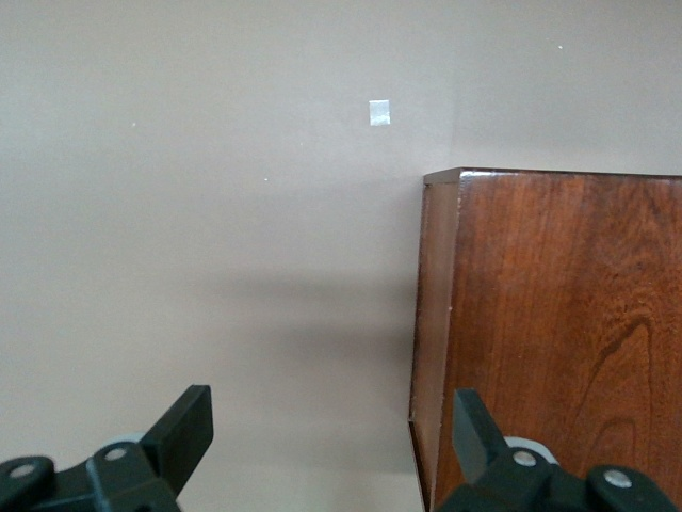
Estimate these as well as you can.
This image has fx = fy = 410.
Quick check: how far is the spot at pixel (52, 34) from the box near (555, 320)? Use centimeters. About 66 cm apart.
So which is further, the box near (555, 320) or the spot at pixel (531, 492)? The box near (555, 320) lies farther out.
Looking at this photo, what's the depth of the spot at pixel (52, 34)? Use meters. 0.52 m from the camera.
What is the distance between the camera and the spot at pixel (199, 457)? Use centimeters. It's 14 cm away.
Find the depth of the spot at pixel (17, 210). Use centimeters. 56 cm, roughly.
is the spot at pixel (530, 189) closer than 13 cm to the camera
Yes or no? no
